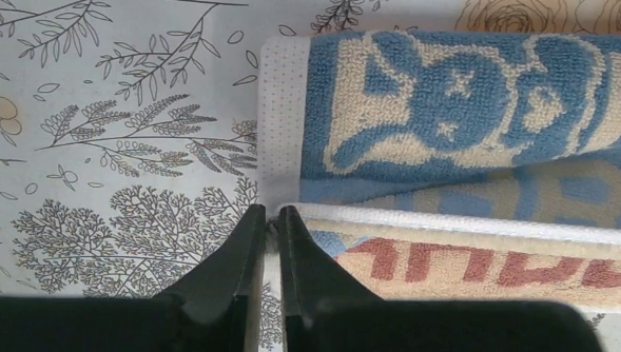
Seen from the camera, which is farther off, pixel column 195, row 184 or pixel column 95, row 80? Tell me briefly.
Farther: pixel column 195, row 184
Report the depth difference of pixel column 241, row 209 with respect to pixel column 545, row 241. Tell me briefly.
Looks like 2.6 cm.
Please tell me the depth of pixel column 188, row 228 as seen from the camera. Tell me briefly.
Roughly 19.9 cm from the viewpoint.
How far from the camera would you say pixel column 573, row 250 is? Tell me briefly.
Its depth is about 17.2 cm.
